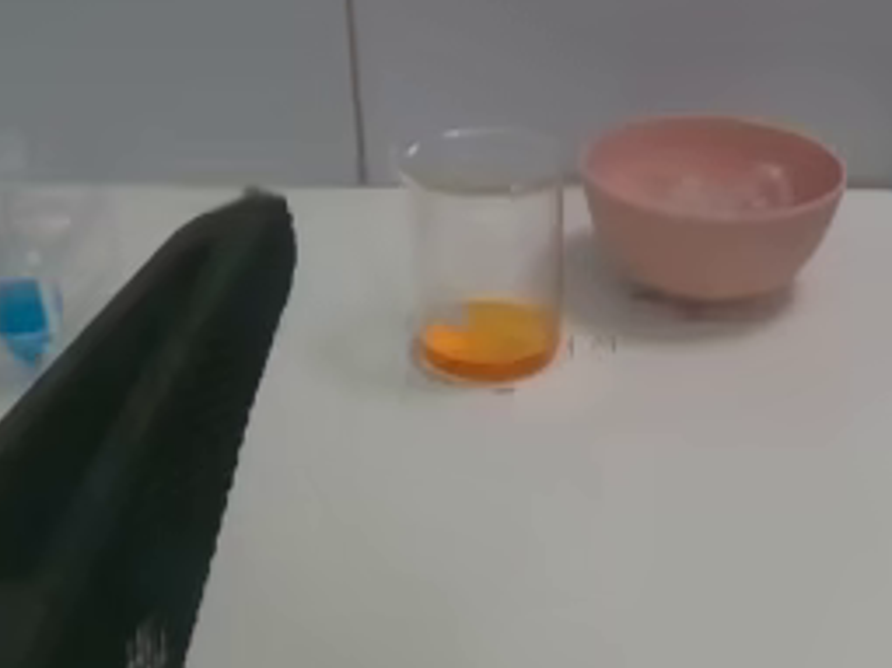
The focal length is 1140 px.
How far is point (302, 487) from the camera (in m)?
0.489
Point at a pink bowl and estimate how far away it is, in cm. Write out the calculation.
Position in the image: (697, 250)
Opposite edges: (589, 208), (834, 208)
Size in the image = 834 - 589 = 245 px
Real size: about 12.8 cm
Distance = focal length * real size / size in the image = 1140 * 12.8 / 245 = 59.6 cm
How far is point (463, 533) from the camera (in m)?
0.467
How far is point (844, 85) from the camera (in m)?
0.760
